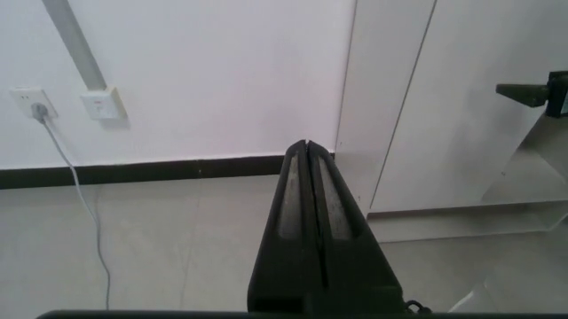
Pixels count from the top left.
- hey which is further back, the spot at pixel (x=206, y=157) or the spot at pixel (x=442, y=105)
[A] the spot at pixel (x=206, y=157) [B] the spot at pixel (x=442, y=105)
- [A]
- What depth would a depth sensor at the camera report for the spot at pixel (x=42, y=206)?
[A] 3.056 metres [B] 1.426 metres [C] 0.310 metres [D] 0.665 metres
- [D]
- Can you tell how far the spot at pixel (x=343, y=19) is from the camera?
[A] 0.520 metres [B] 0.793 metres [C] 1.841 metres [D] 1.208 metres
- [A]
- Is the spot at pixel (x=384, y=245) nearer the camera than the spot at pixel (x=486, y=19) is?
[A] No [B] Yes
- [A]
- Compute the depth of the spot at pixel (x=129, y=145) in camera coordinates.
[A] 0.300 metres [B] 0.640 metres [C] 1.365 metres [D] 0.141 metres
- [B]
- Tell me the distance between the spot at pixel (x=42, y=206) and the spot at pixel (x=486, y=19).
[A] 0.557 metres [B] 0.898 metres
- [B]
